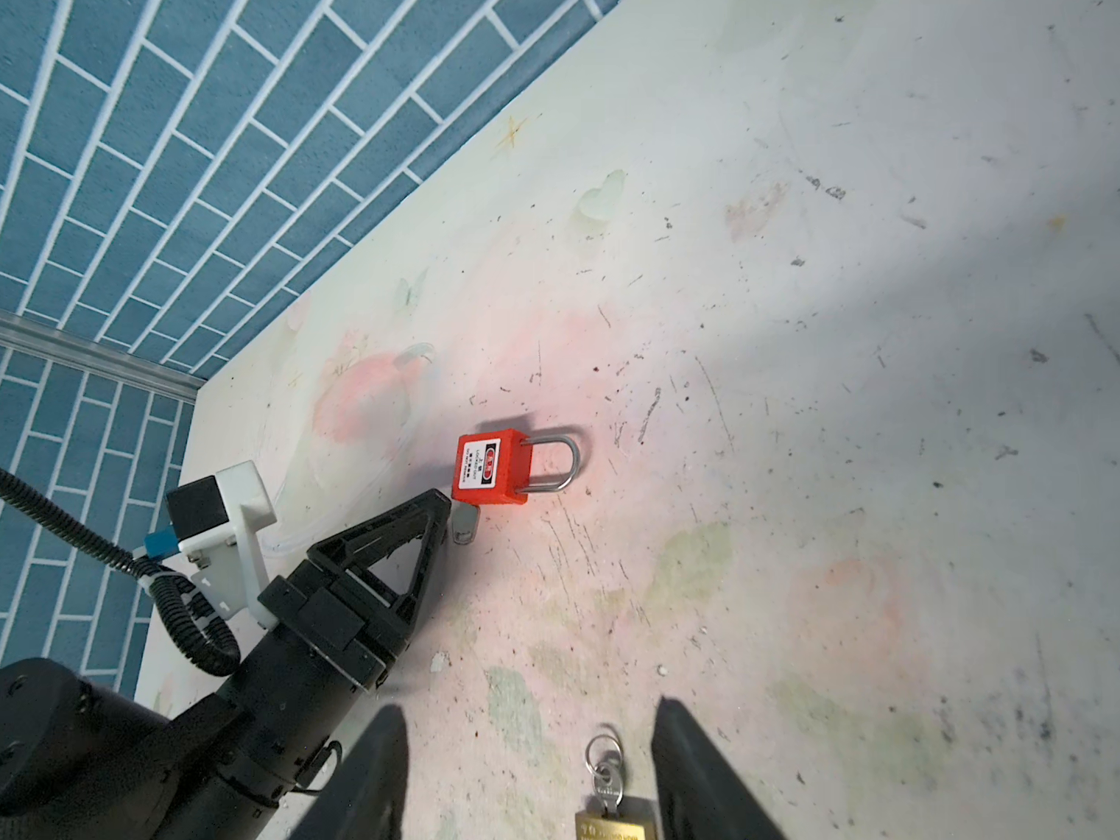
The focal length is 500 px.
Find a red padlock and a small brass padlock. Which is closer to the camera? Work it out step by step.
Red padlock: pixel (492, 454), depth ≈ 29.0 cm
Small brass padlock: pixel (615, 838), depth ≈ 20.3 cm
Comparison: 20.3 < 29.0
Closer: small brass padlock
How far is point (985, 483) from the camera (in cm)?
16.6
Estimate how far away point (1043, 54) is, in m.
0.187
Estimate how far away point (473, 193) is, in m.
0.413
